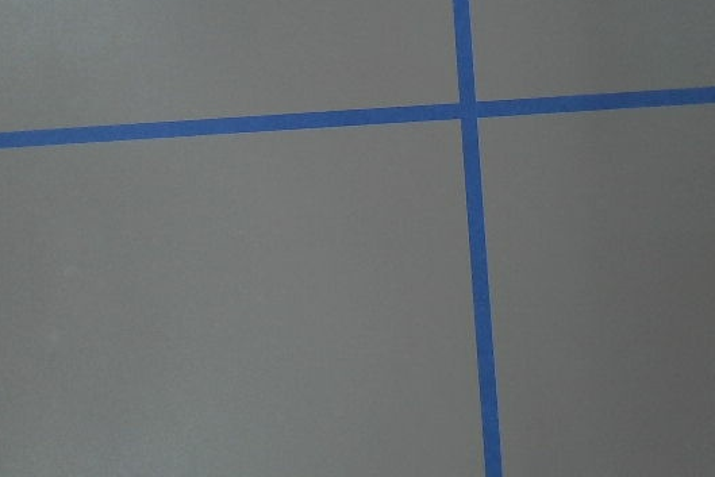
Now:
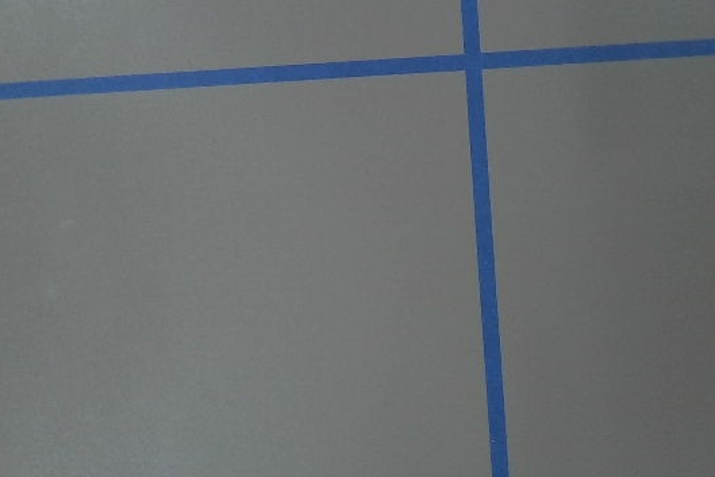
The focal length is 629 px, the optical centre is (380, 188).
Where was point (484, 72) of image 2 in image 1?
[479, 120]
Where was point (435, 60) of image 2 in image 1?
[432, 109]
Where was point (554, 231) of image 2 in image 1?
[550, 278]
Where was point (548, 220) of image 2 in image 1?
[543, 267]
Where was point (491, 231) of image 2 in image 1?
[487, 278]
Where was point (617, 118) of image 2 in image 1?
[610, 165]
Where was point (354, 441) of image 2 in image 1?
out of view
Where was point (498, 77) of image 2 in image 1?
[493, 125]
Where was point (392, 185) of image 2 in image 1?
[389, 232]
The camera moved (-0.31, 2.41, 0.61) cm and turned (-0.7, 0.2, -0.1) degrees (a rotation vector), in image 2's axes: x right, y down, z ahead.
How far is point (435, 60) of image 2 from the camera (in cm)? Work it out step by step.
In image 1: (432, 109)
Lens distortion: small
Without the rotation = (432, 109) rotated by (0.7, -0.2, 0.1) degrees = (430, 101)
Disparity in y = 101 - 60 = 41 px
Pixels from centre = 101 - 188 = -87 px
Depth = (focal length * move down - pixels from centre * move ahead) / disparity = (629 * 2.41 - (-87) * 0.61) / 41 = (1515.89 - (-53.07)) / 41 = 1568.96 / 41 = 38.3 cm
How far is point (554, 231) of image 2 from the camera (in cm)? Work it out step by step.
In image 1: (550, 278)
Lens distortion: small
Without the rotation = (550, 278) rotated by (0.7, -0.2, 0.1) degrees = (547, 270)
Disparity in y = 270 - 231 = 39 px
Pixels from centre = 270 - 188 = 82 px
Depth = (focal length * move down - pixels from centre * move ahead) / disparity = (629 * 2.41 - 82 * 0.61) / 39 = (1515.89 - 50.02) / 39 = 1465.87 / 39 = 37.6 cm
